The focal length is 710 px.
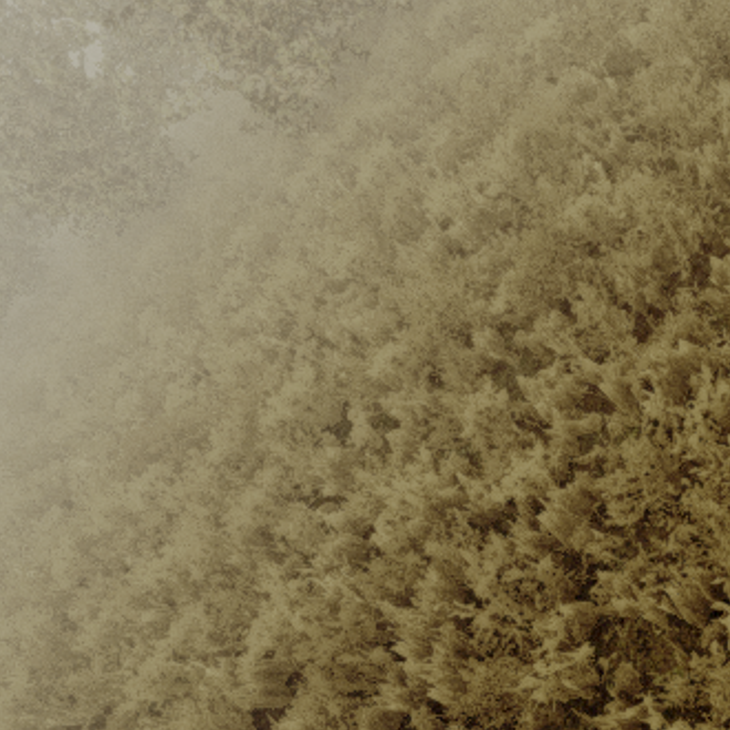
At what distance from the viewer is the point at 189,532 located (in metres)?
6.16

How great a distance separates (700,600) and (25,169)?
12.3 m

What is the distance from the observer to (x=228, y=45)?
9.63 metres

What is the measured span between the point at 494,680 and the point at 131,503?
17.4 feet

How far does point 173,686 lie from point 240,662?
2.62 feet

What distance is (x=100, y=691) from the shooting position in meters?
6.51

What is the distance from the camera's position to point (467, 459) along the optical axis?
15.4ft

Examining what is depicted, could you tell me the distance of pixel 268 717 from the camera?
16.8 feet

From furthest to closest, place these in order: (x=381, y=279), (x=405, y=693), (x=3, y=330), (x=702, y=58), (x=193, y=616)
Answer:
(x=3, y=330)
(x=381, y=279)
(x=193, y=616)
(x=702, y=58)
(x=405, y=693)

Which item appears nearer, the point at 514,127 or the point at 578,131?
the point at 578,131

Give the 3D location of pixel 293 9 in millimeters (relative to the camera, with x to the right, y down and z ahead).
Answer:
(-798, -4315, 8803)

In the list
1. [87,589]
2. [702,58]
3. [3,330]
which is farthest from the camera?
[3,330]

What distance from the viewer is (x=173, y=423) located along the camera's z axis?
798 centimetres

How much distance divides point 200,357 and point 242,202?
2.95m

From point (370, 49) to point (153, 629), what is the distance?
291 inches

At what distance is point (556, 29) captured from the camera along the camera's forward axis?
6.50 meters

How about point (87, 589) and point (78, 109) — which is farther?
point (78, 109)

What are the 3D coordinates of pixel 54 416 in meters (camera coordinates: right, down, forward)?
(-4.63, 0.78, 12.12)

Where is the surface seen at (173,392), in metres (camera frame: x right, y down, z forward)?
(-2.16, 0.31, 8.99)

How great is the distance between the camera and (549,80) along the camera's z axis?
696 centimetres

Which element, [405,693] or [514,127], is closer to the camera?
[405,693]

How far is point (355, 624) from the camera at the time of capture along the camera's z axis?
485 cm

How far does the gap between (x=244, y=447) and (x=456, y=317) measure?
8.50ft
